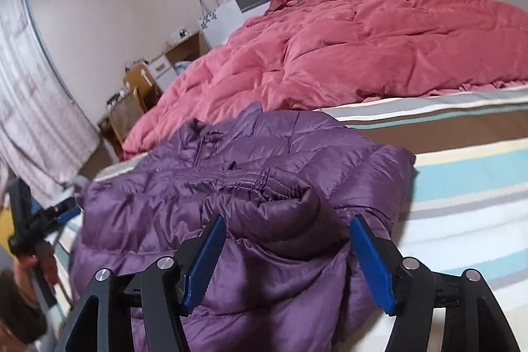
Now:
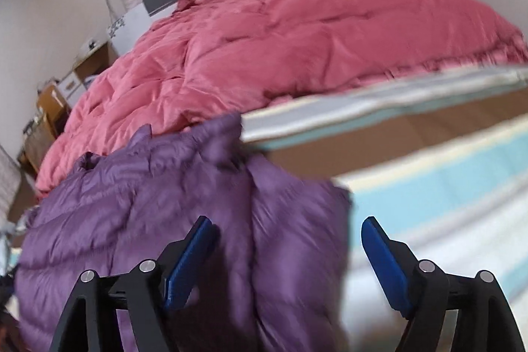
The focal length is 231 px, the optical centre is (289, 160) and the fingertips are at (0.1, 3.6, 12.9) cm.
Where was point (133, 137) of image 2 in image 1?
[244, 111]
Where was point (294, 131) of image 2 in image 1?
[378, 119]
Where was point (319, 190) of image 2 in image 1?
[392, 148]
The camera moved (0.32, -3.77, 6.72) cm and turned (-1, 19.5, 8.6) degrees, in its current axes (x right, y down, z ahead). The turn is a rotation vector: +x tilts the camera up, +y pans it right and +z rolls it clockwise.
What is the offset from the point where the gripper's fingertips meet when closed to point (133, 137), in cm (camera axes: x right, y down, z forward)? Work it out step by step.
In image 1: (244, 111)
Lens distortion: too large to triangulate
Depth: about 24.2 cm
Right of the camera: about -19.7 cm
Down from the camera: about -3.0 cm
From the fingertips = (right, down, depth) - fingertips = (-19.7, -3.0, 24.2) - (0.1, 3.6, 12.9) = (-19.8, -6.6, 11.3) cm
Between the fingers? no
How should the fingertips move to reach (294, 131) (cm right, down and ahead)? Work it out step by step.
In image 1: (378, 119)
Lens distortion: too large to triangulate
Depth: about 21.7 cm
Right of the camera = (x - centre x) * depth / focal length = (294 - 289) * 21.7 / 231 = 0.5 cm
Down from the camera = (y - centre y) * depth / focal length = (131 - 160) * 21.7 / 231 = -2.7 cm
From the fingertips = (right, down, depth) - fingertips = (0.5, -2.7, 21.7) - (0.1, 3.6, 12.9) = (0.4, -6.3, 8.8) cm
Between the fingers? no
